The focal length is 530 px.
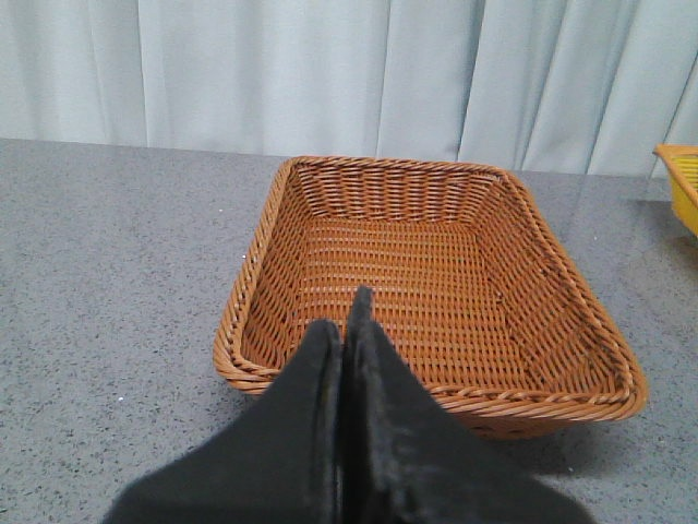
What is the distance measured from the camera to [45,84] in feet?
2.290

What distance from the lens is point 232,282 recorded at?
1.536 ft

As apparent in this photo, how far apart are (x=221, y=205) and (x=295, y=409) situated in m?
0.544

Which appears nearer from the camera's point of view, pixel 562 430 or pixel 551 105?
pixel 562 430

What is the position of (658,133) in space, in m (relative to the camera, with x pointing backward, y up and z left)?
(-0.737, 0.142, -0.421)

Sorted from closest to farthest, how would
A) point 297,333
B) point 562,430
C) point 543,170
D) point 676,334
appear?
point 562,430 < point 297,333 < point 676,334 < point 543,170

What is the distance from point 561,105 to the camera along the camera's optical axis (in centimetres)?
71.8

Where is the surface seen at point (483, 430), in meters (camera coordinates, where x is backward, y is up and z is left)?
(-0.310, -0.111, -0.077)

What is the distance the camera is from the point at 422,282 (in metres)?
0.469

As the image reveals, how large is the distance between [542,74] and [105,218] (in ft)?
1.824

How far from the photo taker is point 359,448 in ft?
0.248

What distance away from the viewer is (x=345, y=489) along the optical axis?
0.082m

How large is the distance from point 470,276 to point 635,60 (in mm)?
421

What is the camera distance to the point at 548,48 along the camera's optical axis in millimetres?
681

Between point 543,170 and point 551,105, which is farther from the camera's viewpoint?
point 543,170

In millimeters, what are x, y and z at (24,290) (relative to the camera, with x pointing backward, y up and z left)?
(-440, -43, 265)

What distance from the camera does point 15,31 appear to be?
66.6 centimetres

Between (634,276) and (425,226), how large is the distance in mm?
205

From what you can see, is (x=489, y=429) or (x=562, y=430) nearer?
(x=489, y=429)

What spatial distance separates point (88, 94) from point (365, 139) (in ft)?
1.205

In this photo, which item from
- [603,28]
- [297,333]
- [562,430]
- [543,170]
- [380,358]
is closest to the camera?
[380,358]

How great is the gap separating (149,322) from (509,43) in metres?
0.531

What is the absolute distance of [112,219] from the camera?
1.821ft
